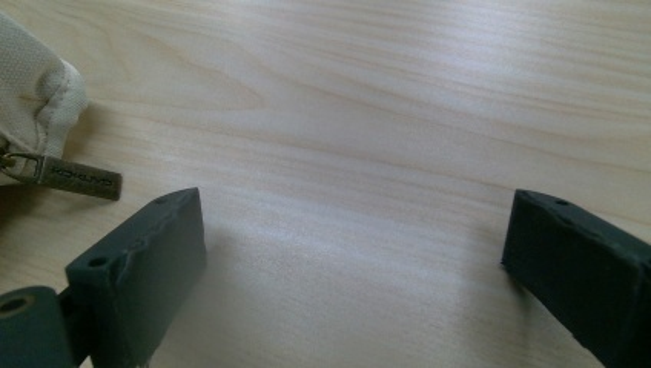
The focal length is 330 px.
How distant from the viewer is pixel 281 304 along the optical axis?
10.2cm

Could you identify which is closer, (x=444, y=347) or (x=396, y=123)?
(x=444, y=347)

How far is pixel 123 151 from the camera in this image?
124 millimetres

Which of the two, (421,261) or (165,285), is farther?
(421,261)

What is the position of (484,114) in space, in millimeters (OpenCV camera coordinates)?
(63, -28, 132)

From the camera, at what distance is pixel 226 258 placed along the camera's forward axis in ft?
0.353

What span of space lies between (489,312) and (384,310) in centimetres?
3.2

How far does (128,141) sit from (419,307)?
0.119m

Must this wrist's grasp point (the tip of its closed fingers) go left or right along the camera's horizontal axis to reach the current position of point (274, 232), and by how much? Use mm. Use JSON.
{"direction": "left", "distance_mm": 26}

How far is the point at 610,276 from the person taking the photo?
0.061m

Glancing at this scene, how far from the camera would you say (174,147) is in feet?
0.406

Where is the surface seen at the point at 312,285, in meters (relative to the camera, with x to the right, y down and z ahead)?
(-0.004, 0.032, 0.104)

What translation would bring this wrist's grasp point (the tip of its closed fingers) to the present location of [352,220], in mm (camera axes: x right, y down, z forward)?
(0, 6, 1)

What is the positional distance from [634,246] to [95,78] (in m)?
0.181

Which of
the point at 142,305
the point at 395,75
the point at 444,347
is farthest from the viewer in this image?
the point at 395,75

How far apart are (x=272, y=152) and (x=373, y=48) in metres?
0.067

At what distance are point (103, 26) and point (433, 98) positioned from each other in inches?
5.92

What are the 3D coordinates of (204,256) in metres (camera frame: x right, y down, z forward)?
(-0.036, 0.022, 0.099)

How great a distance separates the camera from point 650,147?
0.408 feet

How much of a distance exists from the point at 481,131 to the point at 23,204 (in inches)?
6.69

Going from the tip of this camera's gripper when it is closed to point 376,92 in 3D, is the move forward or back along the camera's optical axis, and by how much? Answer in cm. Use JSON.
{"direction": "forward", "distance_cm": 2.3}

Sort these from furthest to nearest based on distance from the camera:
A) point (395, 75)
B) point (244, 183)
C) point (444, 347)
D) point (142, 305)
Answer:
point (395, 75)
point (244, 183)
point (444, 347)
point (142, 305)

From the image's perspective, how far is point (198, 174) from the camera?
0.391ft

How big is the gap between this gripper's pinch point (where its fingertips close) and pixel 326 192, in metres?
0.010

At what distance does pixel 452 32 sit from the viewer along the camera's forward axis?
0.498 feet

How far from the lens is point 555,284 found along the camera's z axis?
0.074 meters

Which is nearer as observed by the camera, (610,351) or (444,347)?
(610,351)
